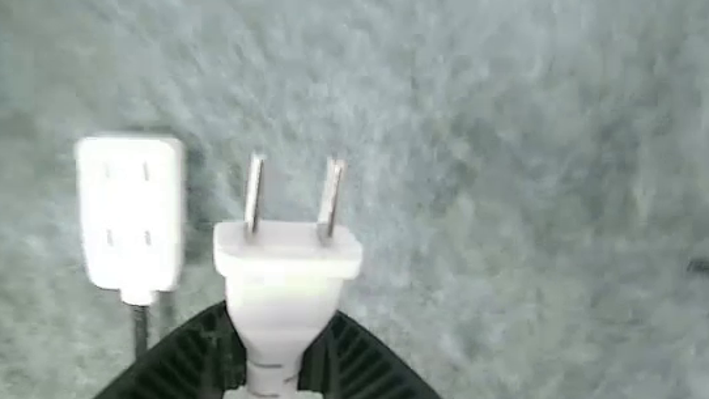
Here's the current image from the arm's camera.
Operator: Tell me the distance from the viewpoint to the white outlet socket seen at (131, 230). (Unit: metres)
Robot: 0.191
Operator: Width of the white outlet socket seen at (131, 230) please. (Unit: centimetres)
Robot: 3.2
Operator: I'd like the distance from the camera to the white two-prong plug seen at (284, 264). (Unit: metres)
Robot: 0.105
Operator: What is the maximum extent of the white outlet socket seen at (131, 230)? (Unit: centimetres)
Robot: 5.8
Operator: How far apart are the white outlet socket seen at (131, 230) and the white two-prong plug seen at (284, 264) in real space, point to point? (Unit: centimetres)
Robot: 10.1
